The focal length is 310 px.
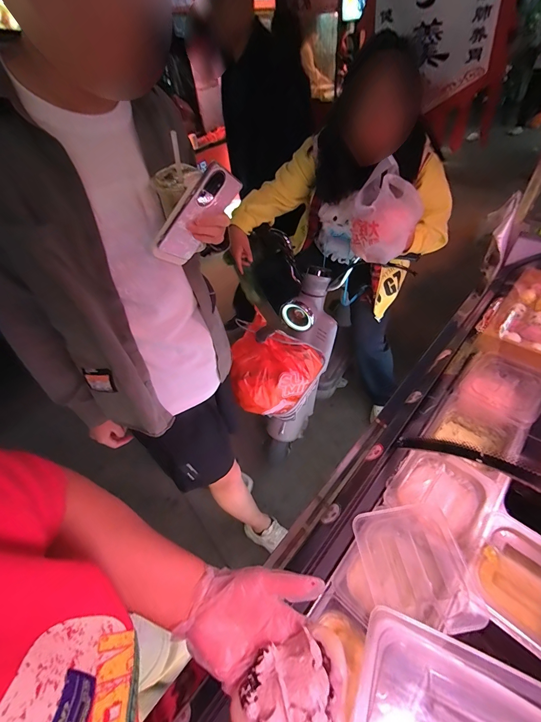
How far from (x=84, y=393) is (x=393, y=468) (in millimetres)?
695

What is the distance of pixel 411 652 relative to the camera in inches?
16.79

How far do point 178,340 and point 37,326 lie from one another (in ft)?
0.860

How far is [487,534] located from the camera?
0.550 m

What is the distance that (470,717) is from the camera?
1.254 ft

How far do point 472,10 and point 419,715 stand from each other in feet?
4.942

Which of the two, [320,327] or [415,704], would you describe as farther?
[320,327]

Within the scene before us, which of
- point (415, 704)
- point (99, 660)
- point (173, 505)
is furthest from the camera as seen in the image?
point (173, 505)

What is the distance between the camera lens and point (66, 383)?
2.240 ft

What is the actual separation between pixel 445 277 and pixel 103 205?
83.09 inches

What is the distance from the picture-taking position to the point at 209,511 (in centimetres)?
149.0

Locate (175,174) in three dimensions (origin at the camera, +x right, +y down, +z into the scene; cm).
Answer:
(-16.7, -32.7, 54.7)

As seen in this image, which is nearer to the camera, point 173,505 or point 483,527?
point 483,527

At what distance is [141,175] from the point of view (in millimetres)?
544

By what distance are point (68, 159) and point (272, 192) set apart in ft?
2.746

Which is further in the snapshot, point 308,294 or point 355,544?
point 308,294

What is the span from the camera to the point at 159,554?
365mm

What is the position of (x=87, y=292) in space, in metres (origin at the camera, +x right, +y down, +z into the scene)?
(-0.328, -0.123, 0.559)

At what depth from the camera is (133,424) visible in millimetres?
726

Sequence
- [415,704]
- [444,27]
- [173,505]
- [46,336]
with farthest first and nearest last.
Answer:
[173,505] > [444,27] > [46,336] > [415,704]

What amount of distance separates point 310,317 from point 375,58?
721mm

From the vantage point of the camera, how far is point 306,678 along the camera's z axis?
0.293 metres

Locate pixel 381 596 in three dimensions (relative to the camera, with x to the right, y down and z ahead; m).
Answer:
(0.184, 0.391, 0.519)
